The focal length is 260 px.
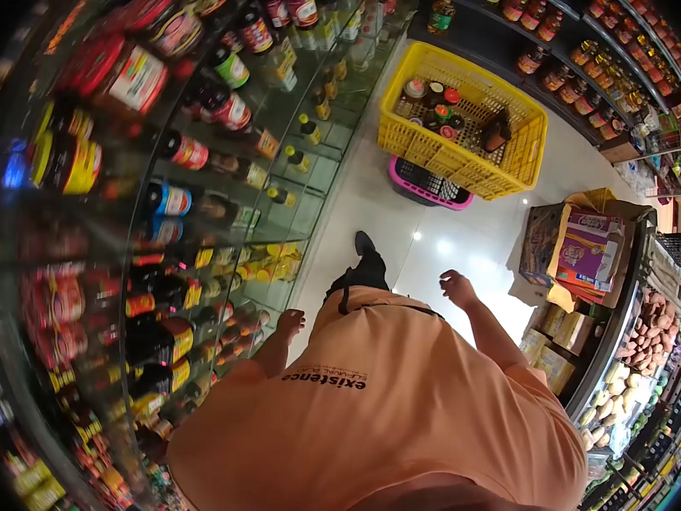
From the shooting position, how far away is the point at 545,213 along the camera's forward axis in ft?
4.034

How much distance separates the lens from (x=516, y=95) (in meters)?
0.644

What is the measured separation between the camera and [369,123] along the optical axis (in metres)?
1.499

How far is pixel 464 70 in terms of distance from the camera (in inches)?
27.99

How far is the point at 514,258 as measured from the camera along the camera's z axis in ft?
4.678

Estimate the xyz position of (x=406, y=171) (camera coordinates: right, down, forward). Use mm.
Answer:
(385, -494, 1442)

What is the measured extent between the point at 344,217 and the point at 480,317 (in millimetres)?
1097

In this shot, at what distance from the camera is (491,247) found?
159.4 cm

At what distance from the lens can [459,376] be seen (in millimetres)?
256

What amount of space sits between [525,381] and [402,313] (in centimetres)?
25.8

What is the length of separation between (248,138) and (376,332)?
23.42 inches

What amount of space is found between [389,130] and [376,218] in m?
0.739

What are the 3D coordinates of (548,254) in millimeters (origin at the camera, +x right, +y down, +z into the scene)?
(1187, -14, 1150)

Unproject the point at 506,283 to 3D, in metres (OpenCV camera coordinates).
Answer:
(1.103, 0.180, 1.477)

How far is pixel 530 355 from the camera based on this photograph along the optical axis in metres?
1.353

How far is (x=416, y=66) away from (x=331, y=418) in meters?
1.126

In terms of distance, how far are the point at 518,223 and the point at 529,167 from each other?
36.24 inches

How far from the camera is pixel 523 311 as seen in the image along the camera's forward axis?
146.3 centimetres
